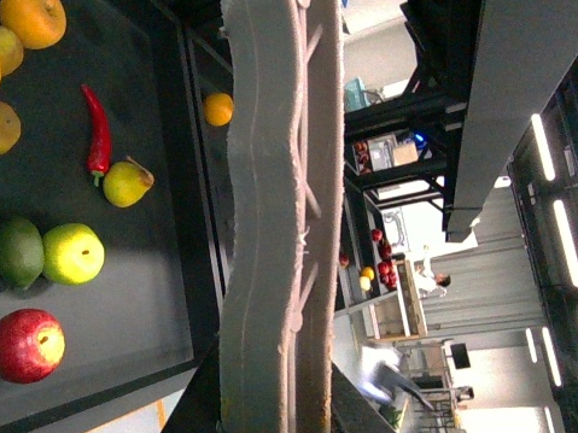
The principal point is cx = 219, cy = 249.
(1) The camera defines the axes x right, y down, z forward. What's the position of the lemon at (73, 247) relative to it in cm?
Solution: (-18.0, 0.1, 59.1)
